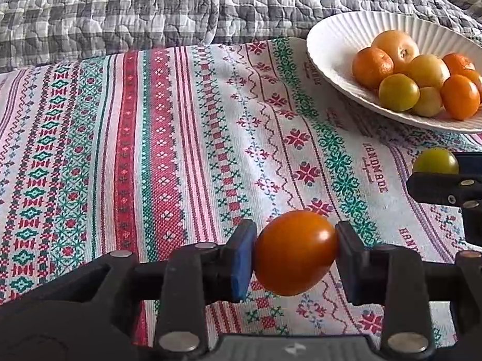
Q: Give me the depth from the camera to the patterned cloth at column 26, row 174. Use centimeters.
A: 22.8 centimeters
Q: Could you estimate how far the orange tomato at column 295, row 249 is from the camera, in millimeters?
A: 130 millimeters
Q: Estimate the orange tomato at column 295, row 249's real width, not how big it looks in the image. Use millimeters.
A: 27 millimeters
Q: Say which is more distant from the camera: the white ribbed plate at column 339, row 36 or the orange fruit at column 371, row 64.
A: the white ribbed plate
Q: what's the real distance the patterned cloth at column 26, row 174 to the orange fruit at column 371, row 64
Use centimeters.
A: 28.7 centimeters
